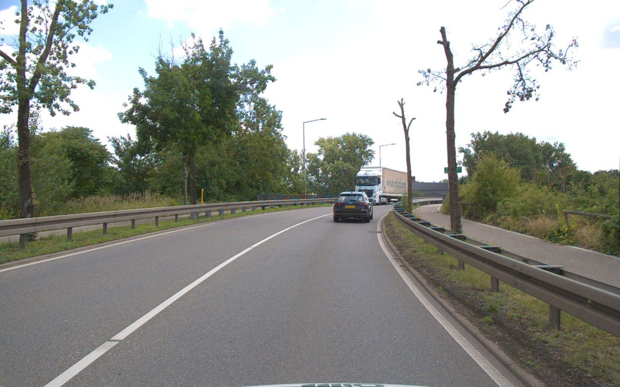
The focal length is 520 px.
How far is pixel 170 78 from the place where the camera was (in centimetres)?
2333

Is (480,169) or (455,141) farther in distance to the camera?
(480,169)

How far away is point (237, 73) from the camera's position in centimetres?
2528

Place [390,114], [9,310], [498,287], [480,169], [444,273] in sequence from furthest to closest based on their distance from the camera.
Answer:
[390,114] → [480,169] → [444,273] → [498,287] → [9,310]

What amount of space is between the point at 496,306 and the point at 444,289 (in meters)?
1.67

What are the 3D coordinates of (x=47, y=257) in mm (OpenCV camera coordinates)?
(-5630, 1350, 10988)

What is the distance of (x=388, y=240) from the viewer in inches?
634

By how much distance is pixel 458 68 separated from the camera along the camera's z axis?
12838 mm

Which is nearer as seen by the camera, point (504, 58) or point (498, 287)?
point (498, 287)

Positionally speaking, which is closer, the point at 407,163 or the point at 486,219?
the point at 486,219

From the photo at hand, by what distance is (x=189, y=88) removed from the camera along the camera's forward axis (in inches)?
921

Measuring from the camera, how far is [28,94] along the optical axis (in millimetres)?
12518

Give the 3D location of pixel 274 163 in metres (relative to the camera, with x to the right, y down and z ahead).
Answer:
(-3.61, -2.33, 46.34)

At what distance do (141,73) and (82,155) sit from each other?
28.3ft

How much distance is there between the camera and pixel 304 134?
55.9 metres

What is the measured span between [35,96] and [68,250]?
3.93 meters

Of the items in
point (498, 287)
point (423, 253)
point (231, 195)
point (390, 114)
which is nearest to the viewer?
point (498, 287)

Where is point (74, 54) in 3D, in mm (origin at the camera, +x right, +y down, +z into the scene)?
(-6423, -3462, 13911)

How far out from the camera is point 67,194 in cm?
2664

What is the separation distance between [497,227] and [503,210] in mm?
1620

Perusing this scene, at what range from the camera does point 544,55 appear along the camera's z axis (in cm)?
1194

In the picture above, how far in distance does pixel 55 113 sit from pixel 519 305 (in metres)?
11.1

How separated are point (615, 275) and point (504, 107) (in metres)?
5.28
